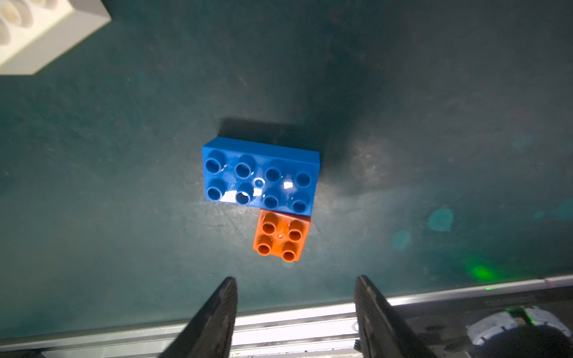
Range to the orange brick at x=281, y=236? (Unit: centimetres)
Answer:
12.8 centimetres
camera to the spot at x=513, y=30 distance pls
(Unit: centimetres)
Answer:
9.5 centimetres
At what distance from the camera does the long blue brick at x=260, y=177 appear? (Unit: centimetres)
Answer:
11.1 centimetres
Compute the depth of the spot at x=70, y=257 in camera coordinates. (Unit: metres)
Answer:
0.181 metres
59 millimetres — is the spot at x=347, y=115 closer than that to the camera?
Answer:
no
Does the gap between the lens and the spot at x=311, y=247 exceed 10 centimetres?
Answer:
yes
